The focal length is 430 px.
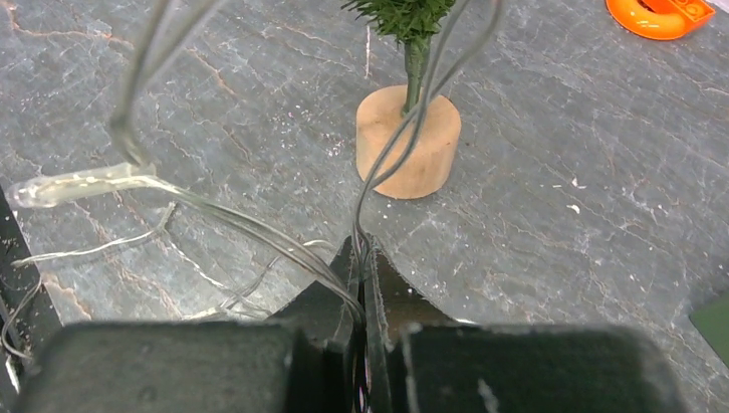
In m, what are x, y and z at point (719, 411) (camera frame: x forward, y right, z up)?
(0.286, 0.235, -0.135)

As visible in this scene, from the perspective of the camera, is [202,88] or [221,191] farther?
[202,88]

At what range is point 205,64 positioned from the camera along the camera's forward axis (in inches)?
15.05

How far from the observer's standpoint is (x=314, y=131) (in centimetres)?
36.0

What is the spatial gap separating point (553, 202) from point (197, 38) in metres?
0.345

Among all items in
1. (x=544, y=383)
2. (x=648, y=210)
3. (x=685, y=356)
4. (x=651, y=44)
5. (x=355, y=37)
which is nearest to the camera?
(x=544, y=383)

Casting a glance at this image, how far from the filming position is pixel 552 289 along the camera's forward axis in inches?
12.39

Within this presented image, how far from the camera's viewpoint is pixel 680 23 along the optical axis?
0.440m

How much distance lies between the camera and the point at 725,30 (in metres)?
0.464

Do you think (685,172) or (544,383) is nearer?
(544,383)

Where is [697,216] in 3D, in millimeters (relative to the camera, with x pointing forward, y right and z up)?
(353, 275, -8)

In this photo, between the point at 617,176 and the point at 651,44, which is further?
the point at 651,44

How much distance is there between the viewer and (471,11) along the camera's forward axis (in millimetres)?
444

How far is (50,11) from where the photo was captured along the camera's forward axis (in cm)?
39.7

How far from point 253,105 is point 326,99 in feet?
0.205

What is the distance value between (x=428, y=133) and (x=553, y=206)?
131mm

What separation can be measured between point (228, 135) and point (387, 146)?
0.140m

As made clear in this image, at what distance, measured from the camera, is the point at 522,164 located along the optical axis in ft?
1.188

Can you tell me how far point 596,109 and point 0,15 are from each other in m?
0.555

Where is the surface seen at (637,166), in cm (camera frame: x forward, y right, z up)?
(37.2, 23.7, 3.5)

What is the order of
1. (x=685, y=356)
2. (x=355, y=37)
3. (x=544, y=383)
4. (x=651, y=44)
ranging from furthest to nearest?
(x=651, y=44) > (x=355, y=37) > (x=685, y=356) > (x=544, y=383)

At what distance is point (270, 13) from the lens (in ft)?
1.373

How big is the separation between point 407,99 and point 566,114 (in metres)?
0.189
